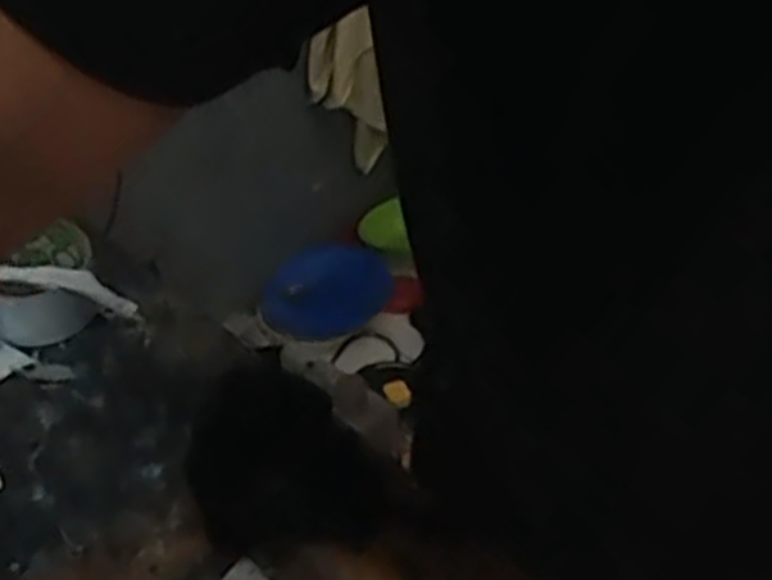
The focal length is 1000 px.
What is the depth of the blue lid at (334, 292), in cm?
176.5
